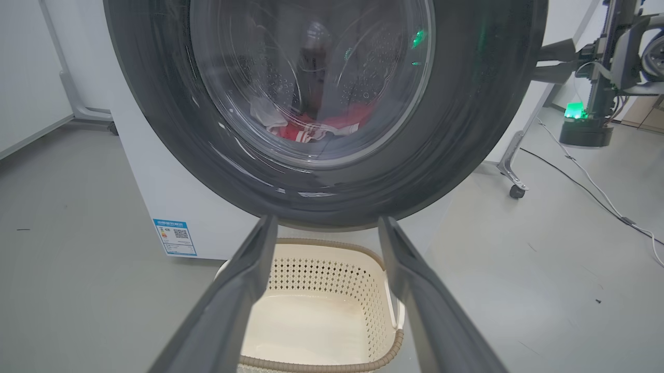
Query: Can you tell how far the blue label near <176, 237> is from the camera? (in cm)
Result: 52.8 cm.
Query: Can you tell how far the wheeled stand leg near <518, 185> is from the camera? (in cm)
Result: 104.5 cm.
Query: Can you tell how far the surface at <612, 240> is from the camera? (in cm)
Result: 91.5 cm.
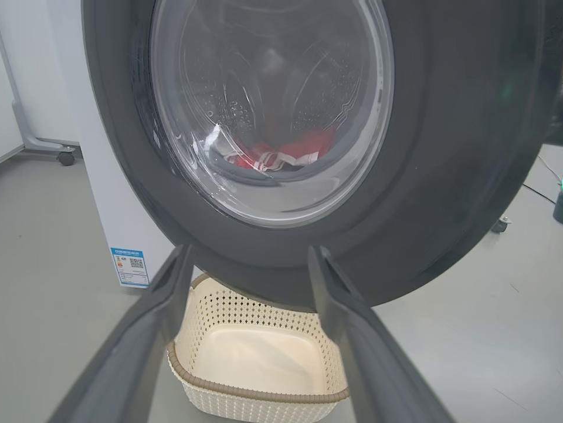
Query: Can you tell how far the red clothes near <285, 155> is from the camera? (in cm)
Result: 49.0 cm.
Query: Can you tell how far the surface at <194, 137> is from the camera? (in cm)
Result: 45.4 cm.
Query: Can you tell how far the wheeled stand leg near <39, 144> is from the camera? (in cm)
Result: 106.5 cm.
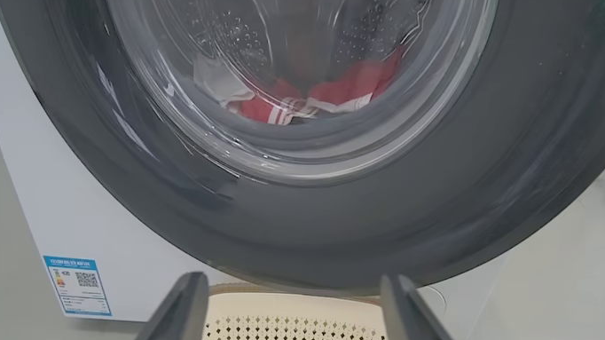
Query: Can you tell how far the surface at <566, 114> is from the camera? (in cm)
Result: 25.9 cm.
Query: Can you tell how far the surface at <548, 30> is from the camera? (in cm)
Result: 25.6 cm.
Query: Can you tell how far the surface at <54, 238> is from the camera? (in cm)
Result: 51.6 cm.
